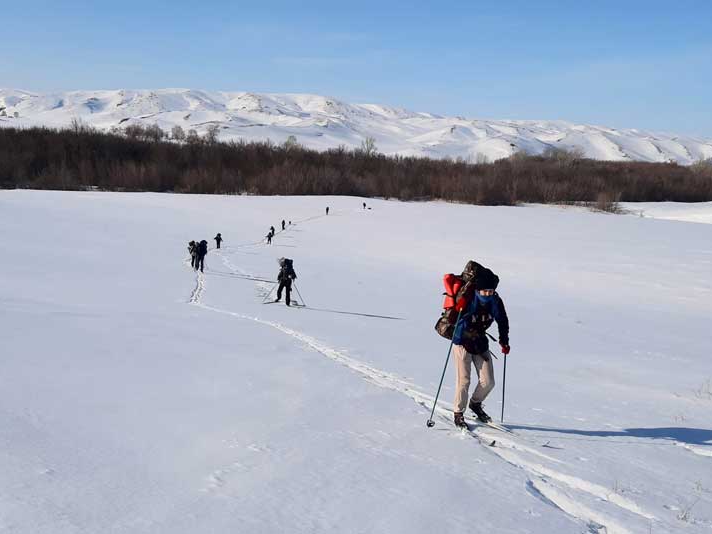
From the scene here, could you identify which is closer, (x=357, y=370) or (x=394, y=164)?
(x=357, y=370)

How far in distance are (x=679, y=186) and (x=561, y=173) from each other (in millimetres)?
17222

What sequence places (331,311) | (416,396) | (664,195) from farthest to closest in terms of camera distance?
1. (664,195)
2. (331,311)
3. (416,396)

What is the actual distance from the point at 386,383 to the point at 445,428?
1487 mm

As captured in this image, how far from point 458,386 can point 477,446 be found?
65 cm

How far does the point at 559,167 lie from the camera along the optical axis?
79.1m

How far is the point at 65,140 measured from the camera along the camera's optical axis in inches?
2662

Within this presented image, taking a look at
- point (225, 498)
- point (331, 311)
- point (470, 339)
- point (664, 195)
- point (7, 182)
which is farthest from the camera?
point (664, 195)

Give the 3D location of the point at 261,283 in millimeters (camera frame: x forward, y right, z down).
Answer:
(16550, -2691, 471)

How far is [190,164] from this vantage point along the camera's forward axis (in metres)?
67.7

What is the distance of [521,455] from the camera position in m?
4.56

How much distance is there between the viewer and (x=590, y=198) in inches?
2534

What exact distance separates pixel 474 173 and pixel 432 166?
6.40 m

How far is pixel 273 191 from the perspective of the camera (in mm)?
59659

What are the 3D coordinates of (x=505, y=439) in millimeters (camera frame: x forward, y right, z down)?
(4935, 1284, 1479)

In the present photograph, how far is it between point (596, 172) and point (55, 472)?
79.8m

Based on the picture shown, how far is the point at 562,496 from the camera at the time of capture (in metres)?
3.82

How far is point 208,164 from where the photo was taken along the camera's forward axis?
224ft

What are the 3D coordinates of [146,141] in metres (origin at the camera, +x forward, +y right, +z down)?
(73.54, -26.45, -15.86)

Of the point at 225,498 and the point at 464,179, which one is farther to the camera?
the point at 464,179

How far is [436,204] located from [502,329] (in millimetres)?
53018

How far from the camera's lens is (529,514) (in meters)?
3.49

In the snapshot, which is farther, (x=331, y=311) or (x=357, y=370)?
(x=331, y=311)
